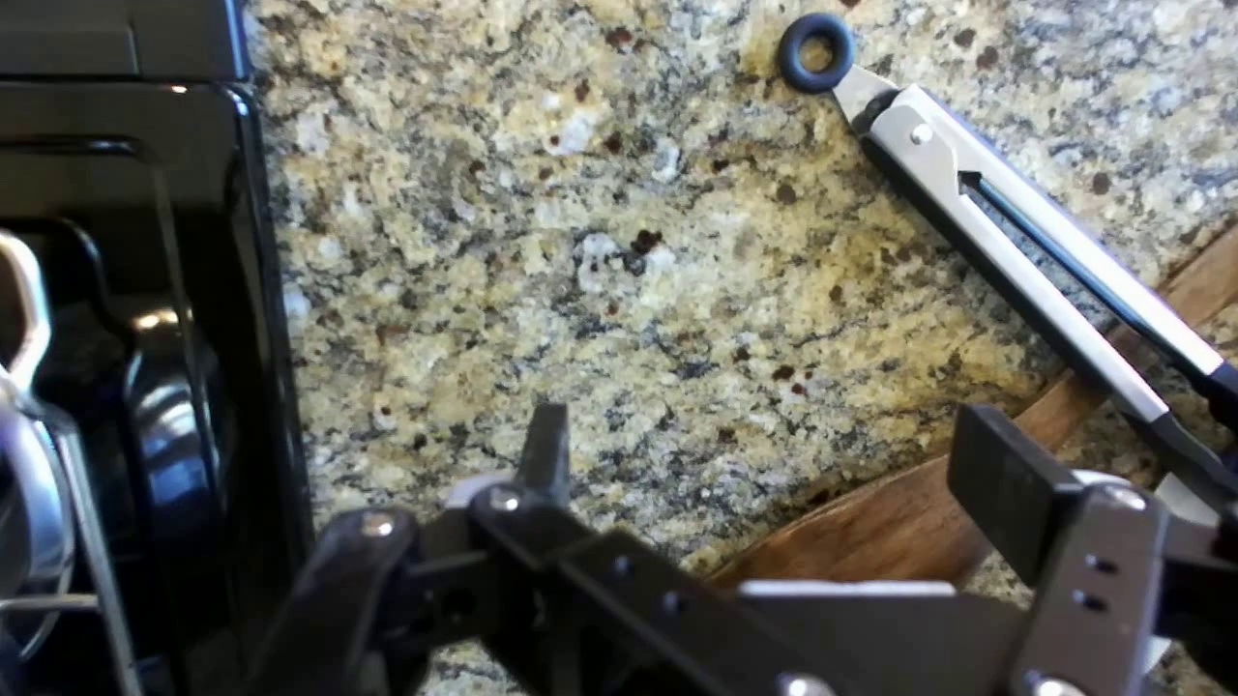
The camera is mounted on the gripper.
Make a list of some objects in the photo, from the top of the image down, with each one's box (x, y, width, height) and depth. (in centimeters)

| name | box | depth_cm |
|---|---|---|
| metal kitchen tongs | [778, 14, 460, 496] | 22.1 |
| wooden spoon | [712, 228, 526, 360] | 25.8 |
| metal kitchen tongs | [0, 228, 141, 468] | 25.1 |

